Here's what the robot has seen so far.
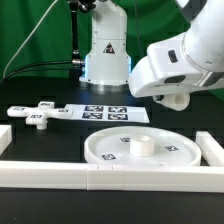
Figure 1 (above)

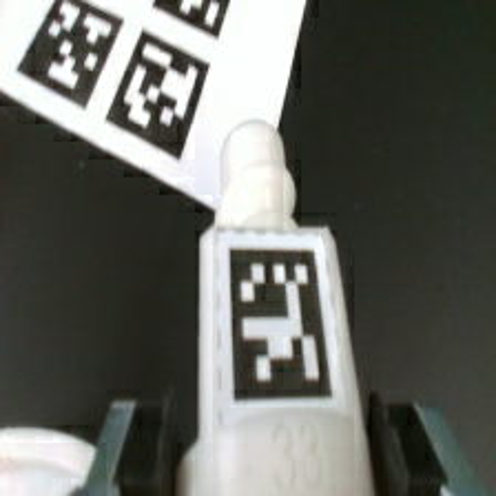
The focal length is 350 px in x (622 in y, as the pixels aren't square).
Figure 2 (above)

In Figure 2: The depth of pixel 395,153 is 9 in.
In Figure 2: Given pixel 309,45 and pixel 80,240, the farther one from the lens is pixel 309,45.
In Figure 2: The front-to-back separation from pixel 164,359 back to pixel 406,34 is 3 in.
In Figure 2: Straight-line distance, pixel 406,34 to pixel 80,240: 9 in.
